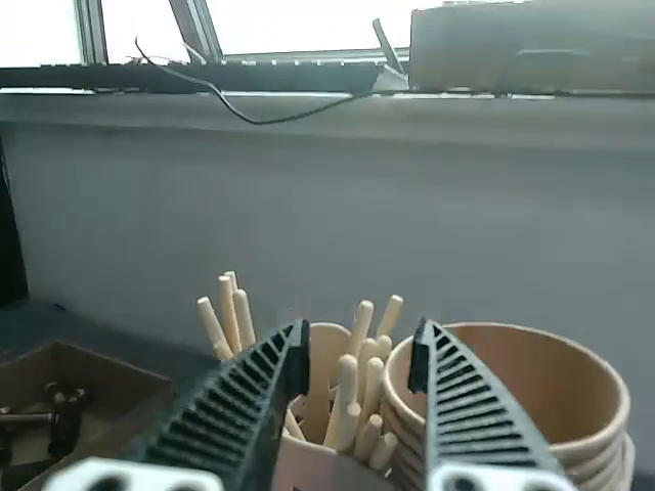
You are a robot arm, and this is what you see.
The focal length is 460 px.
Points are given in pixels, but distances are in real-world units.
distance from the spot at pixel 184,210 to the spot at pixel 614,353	41.4 cm
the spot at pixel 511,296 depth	36.8 cm
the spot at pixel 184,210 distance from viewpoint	49.0 cm
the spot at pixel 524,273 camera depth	35.9 cm
